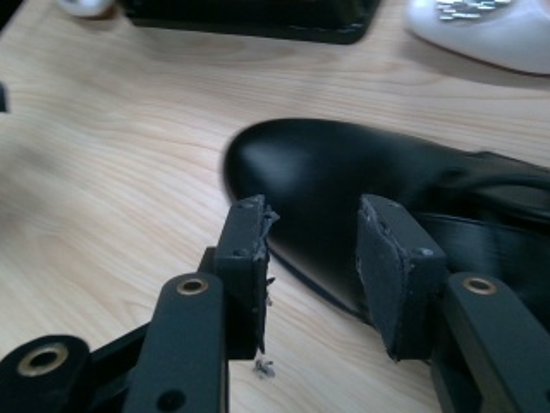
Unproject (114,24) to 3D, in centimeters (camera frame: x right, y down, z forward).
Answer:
(-17.7, -20.0, 41.3)

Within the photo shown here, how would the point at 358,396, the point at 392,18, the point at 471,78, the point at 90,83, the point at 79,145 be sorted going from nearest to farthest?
the point at 358,396, the point at 471,78, the point at 392,18, the point at 79,145, the point at 90,83

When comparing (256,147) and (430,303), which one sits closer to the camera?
(430,303)

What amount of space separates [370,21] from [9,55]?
18.63 inches

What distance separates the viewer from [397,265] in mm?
74

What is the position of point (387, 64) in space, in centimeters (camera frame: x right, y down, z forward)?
(7.6, -9.6, 25.0)

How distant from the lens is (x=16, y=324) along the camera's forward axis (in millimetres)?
302

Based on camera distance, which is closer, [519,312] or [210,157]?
[519,312]

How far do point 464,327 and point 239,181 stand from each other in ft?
0.530

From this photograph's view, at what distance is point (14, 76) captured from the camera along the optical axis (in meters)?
0.461

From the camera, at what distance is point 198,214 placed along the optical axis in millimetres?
268

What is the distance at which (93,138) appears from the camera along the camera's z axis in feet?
1.151

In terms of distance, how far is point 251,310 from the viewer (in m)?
0.076

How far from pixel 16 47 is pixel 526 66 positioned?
1.876 ft

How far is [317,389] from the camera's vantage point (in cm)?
19.4

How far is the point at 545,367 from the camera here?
50mm

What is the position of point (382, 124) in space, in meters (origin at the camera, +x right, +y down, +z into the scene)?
(0.068, -0.052, 0.235)

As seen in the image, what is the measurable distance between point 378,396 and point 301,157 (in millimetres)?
124

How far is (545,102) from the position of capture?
0.200 meters

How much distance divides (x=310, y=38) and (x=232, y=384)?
0.808ft

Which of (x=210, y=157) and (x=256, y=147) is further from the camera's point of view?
(x=210, y=157)

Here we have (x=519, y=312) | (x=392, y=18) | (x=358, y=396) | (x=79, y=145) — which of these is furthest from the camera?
(x=79, y=145)

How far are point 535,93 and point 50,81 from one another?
45.9 cm
